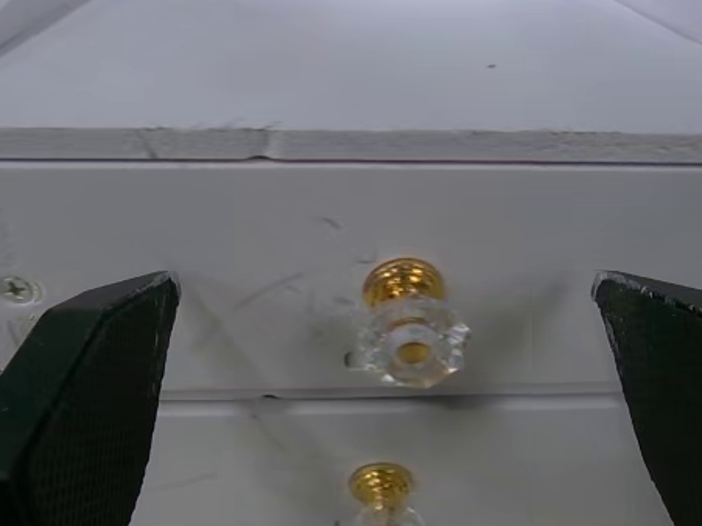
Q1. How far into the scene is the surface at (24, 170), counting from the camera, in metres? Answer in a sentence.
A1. The surface at (24, 170) lies at roughly 0.090 metres from the camera.

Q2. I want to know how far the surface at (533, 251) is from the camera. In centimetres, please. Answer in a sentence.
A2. In camera coordinates, the surface at (533, 251) has a depth of 10.3 centimetres.

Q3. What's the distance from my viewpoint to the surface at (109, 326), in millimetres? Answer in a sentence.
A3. The distance between the lens and the surface at (109, 326) is 73 millimetres.

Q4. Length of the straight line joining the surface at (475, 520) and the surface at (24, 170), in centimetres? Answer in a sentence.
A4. The 3D distance between the surface at (475, 520) and the surface at (24, 170) comes to 12.6 centimetres.

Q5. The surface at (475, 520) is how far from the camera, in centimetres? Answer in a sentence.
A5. From the viewpoint of this photo, the surface at (475, 520) is 15.1 centimetres away.

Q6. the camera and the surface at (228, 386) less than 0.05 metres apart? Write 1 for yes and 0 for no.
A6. 0

